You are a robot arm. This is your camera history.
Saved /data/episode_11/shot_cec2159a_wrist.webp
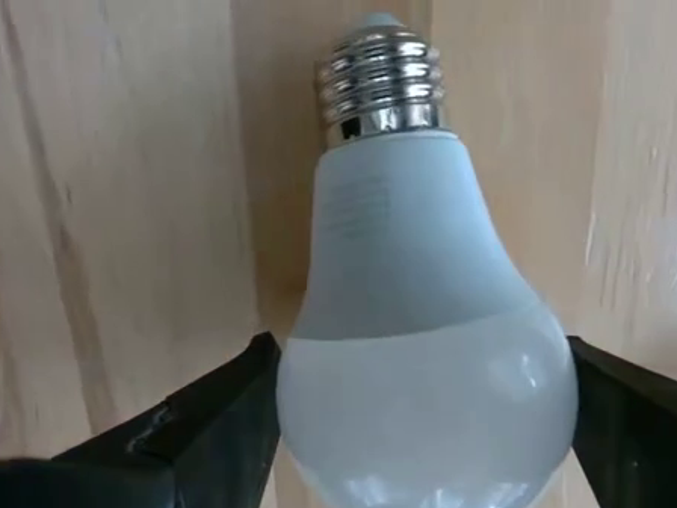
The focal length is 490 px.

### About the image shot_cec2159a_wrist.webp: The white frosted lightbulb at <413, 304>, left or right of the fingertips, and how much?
For the white frosted lightbulb at <413, 304>: 0.2 in left.

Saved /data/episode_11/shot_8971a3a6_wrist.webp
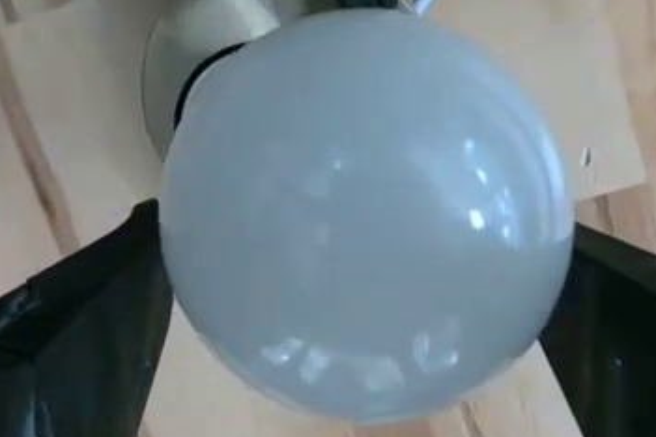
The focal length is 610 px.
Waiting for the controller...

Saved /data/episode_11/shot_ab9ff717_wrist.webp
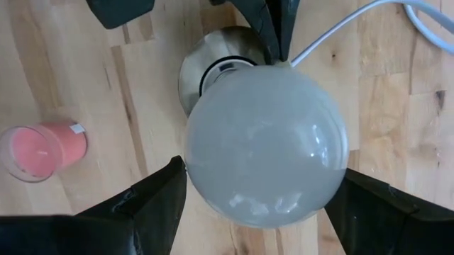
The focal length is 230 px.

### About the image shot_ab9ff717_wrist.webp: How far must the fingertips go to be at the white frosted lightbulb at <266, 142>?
It's 1.4 in.

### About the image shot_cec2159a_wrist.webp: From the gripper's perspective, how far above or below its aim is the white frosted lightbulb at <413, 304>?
Offset is 0.9 in up.

